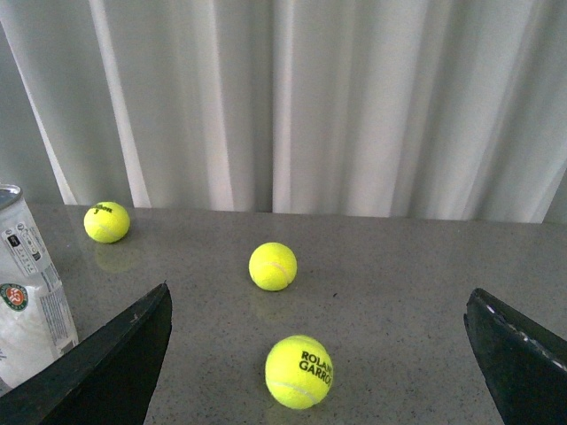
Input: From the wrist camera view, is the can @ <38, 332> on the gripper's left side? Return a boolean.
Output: true
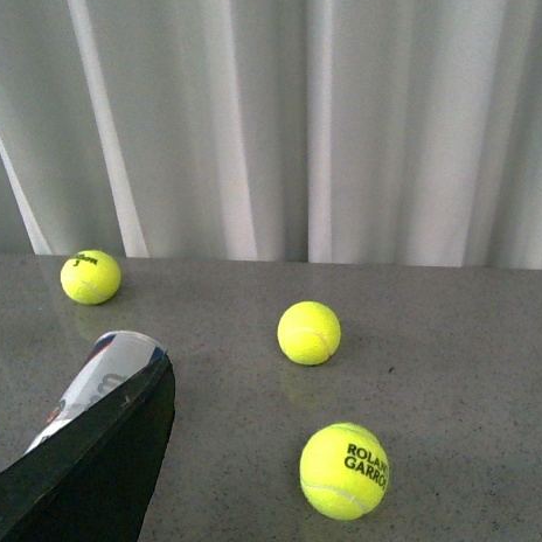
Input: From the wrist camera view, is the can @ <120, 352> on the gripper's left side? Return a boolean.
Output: true
